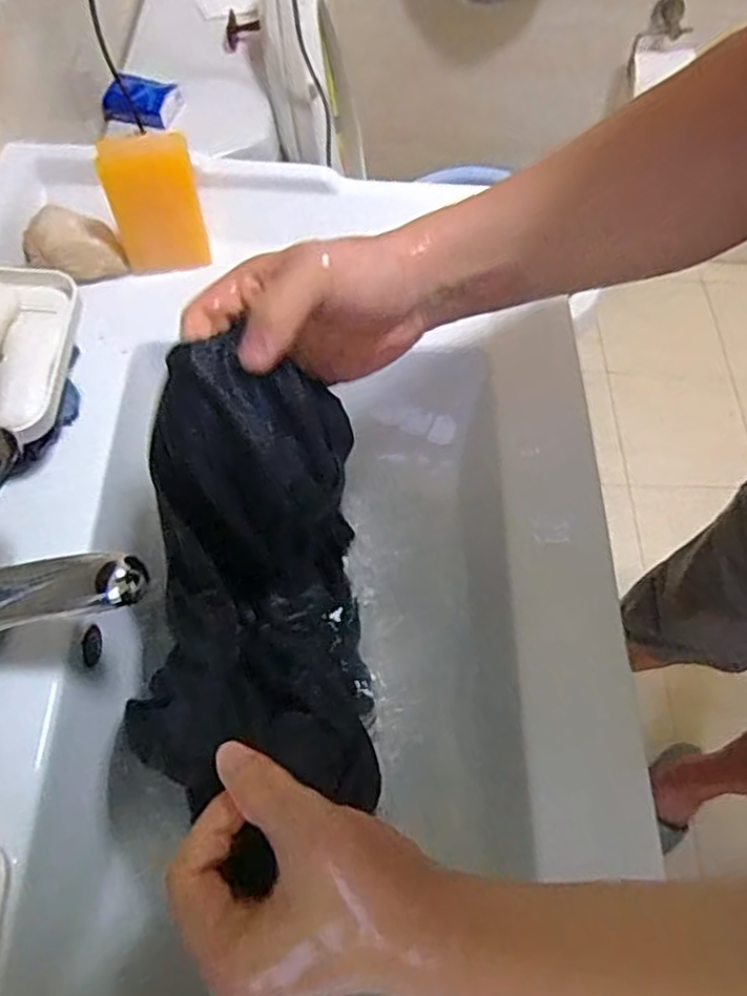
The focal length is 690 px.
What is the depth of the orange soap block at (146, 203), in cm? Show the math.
Endpoints: (135, 133), (166, 273)
Actual size ~ 11.0 cm
Size in pixels = sqrt((166 - 135)**2 + (273 - 133)**2) = 143 px
Depth = focal length * actual size / size in pixels = 690 * 11.0 / 143 = 53.1 cm
